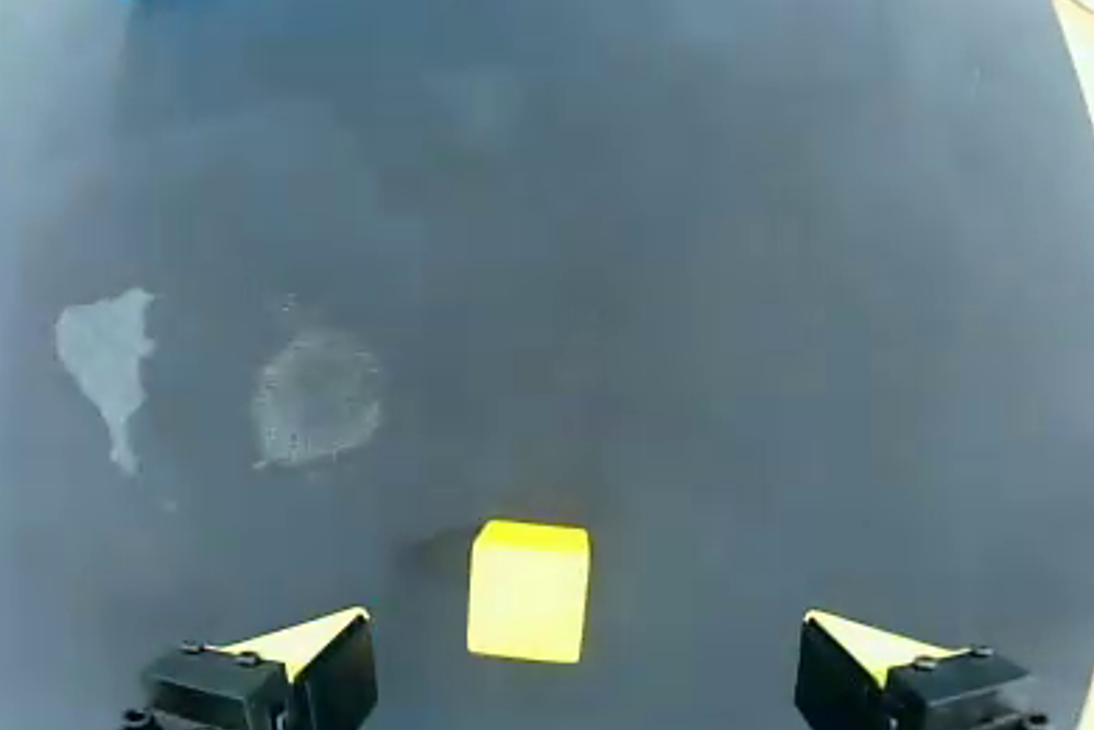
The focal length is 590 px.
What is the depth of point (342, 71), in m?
0.17
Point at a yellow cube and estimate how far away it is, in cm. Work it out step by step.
Pixel: (530, 569)
Endpoints: (472, 586), (583, 596)
Span in the image = sqrt((583 - 472)^2 + (596 - 586)^2) = 111 px
Actual span ≈ 2.9 cm
Distance from the camera = focal length * actual span / span in the image = 590 * 2.9 / 111 = 15.4 cm
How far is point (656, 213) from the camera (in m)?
0.18
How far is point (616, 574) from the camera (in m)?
0.17
